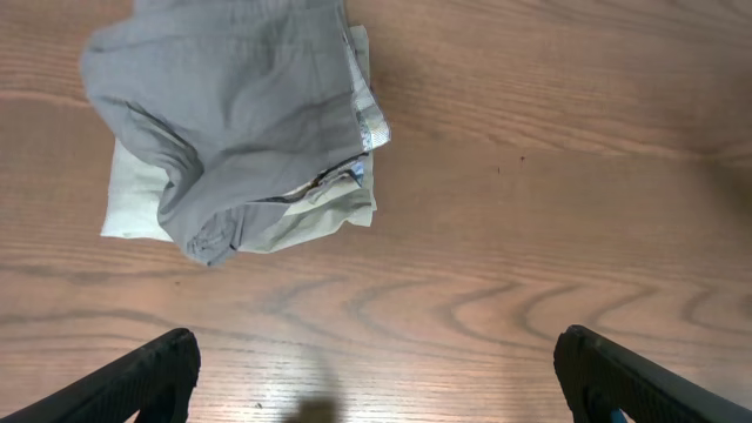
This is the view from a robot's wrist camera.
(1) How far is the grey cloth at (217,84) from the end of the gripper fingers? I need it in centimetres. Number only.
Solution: 38.4
